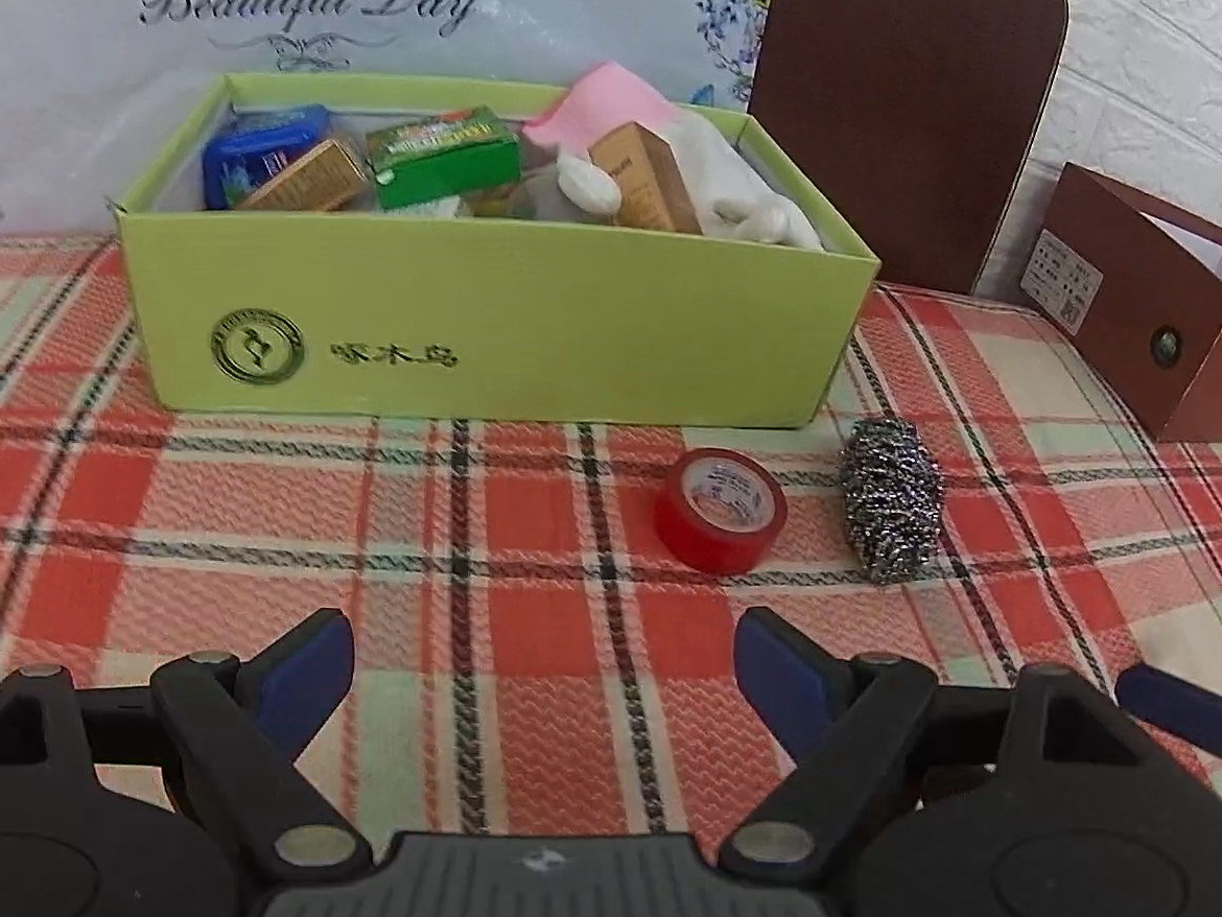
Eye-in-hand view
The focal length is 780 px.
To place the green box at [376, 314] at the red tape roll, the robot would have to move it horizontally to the right in the image.
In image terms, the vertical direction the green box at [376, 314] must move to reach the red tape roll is down.
